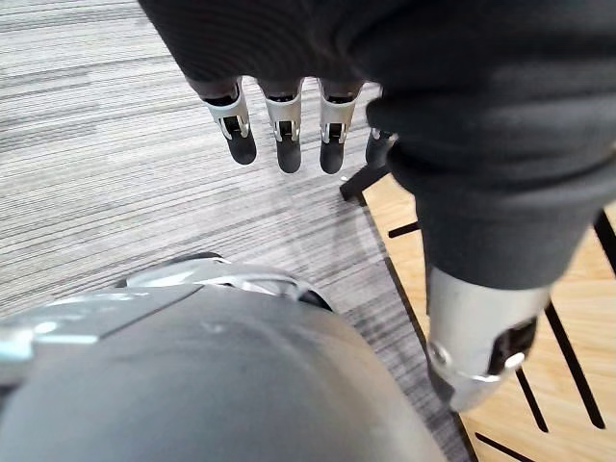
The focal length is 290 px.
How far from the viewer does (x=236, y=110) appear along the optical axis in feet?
0.459

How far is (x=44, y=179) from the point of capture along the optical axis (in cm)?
55.5

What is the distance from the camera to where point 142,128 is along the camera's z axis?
0.632 metres

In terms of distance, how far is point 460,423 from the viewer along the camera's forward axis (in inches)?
27.77

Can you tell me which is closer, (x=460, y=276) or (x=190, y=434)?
(x=460, y=276)

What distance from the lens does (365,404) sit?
14.6 centimetres

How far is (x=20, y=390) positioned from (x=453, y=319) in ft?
0.561

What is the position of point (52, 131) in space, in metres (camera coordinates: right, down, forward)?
(-0.522, -0.214, 0.576)

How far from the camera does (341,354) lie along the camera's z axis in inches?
7.02

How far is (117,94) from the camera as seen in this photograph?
631 mm

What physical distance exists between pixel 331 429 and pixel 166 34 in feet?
0.500

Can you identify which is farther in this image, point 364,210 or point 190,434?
point 364,210

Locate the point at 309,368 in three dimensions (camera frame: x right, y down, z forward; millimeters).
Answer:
(-4, 68, 155)

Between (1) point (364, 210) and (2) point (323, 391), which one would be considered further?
(1) point (364, 210)

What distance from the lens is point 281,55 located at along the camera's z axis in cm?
8.4

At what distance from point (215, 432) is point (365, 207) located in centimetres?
68.3

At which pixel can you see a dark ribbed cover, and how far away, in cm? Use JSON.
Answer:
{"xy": [452, 107], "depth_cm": 5.1}
